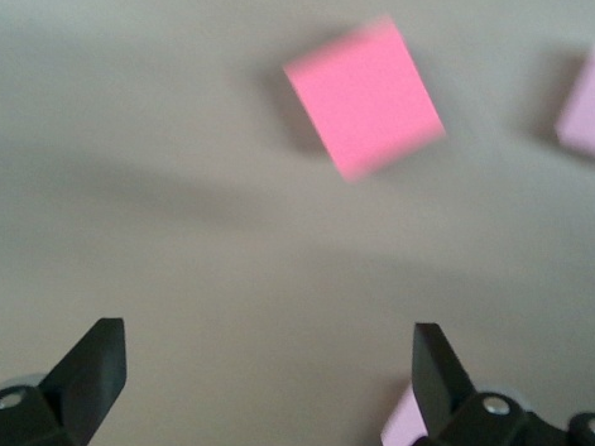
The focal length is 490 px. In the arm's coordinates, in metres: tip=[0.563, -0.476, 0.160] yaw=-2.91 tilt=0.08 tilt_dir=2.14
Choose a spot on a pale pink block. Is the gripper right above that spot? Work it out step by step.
Pale pink block: pixel (404, 427)
Where the gripper would land: (278, 215)
Offset right in the image ≈ 0.084 m
Offset up in the image ≈ -0.150 m
Image right, in the arm's axes = (cos(yaw), sin(yaw)) = (cos(-2.91), sin(-2.91)) = (-0.973, -0.230)
Image up, in the arm's axes = (-sin(yaw), cos(yaw)) = (0.230, -0.973)
Move = offset right * image right + offset up * image up = 0.084 * (-0.973, -0.230) + (-0.150) * (0.230, -0.973) = (-0.116, 0.127) m
Target = tip + move = (0.563, -0.476) + (-0.116, 0.127) = (0.447, -0.349) m
Distance to move = sqrt((-0.116)^2 + 0.127^2) = 0.172 m
Lined up (within 0.02 m)? 0.172 >= 0.02, so no
